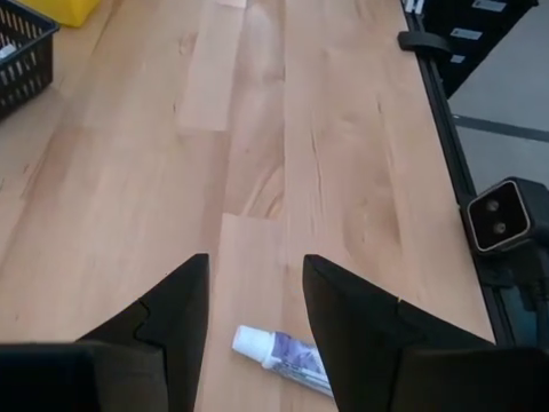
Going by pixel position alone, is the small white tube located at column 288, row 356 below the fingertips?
yes
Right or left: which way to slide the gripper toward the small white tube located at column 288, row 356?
right
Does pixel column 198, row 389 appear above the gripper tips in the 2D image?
no
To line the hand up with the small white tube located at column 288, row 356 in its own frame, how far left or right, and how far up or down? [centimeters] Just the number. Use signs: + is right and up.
[2.5, -9.2]
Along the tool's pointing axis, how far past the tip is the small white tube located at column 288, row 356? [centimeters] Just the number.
6.9
